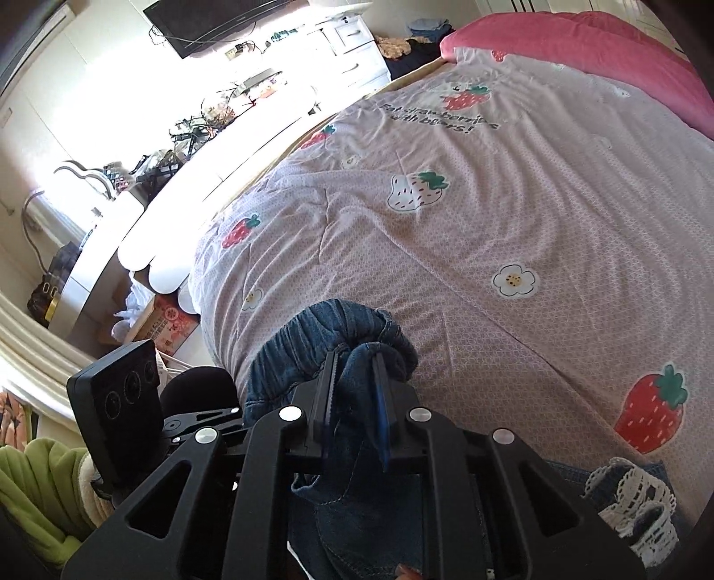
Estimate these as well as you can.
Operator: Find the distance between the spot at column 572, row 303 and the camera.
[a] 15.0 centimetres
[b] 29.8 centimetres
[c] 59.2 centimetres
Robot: a
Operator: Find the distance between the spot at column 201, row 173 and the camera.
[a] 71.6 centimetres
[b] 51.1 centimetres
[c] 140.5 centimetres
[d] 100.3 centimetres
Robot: d
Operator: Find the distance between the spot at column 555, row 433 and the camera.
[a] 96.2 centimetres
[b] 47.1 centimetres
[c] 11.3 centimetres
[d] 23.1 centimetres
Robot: c
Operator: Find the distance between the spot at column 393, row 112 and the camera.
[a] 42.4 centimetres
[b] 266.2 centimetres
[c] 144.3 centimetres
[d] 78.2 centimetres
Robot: a
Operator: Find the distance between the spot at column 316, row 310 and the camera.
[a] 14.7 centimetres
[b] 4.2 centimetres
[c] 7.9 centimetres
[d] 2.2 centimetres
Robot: a
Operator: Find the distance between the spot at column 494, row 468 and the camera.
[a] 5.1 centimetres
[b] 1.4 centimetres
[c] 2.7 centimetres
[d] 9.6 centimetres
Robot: a
